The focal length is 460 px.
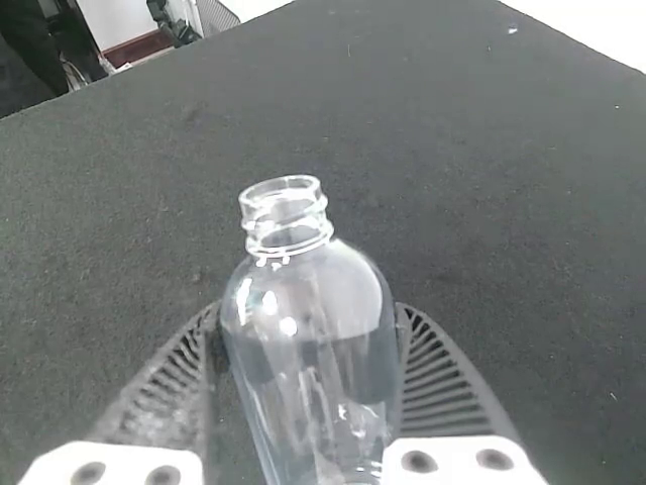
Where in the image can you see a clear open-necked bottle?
[304,323]

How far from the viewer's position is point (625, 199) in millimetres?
270

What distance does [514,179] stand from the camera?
285 mm

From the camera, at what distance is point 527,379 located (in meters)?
0.228

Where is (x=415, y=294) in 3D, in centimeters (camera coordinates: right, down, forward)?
(5.4, 3.1, 25.6)

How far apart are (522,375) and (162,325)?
0.195 meters

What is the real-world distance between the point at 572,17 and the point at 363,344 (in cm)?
37.0

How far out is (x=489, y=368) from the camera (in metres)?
0.233

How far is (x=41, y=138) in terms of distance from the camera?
0.349m

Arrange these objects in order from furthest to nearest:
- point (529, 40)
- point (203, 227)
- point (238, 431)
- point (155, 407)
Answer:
1. point (529, 40)
2. point (203, 227)
3. point (238, 431)
4. point (155, 407)

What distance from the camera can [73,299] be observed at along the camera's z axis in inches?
10.91

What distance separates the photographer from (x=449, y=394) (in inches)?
3.68

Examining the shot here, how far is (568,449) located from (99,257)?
27.9 cm

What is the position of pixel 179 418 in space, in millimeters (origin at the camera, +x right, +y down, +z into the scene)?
(-27, 36, 91)

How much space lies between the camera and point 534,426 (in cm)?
21.7

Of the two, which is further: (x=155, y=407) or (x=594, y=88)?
(x=594, y=88)

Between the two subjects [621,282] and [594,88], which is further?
[594,88]

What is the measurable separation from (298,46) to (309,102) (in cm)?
6.4
